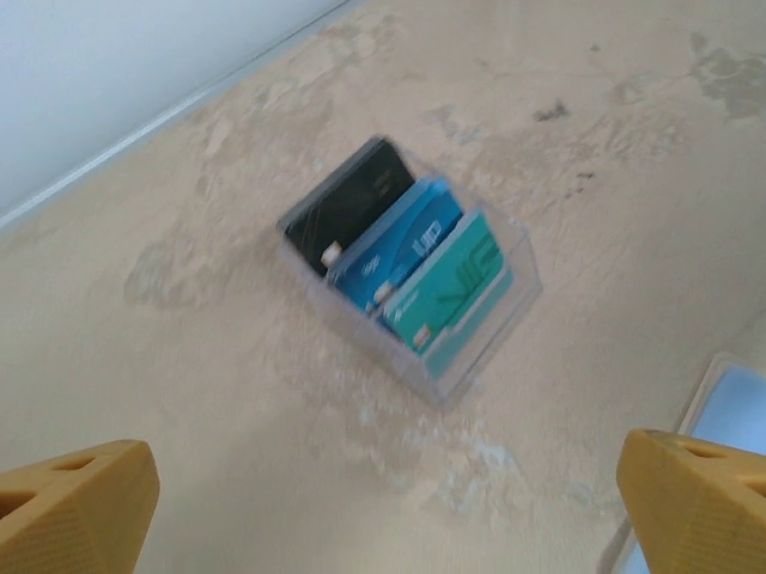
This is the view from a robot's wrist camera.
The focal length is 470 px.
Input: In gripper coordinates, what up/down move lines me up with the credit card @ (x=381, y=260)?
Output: 1.1 inches down.
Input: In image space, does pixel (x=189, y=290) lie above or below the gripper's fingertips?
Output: Above.
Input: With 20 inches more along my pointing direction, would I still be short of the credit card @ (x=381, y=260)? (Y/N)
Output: N.
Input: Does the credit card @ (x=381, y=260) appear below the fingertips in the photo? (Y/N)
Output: N.
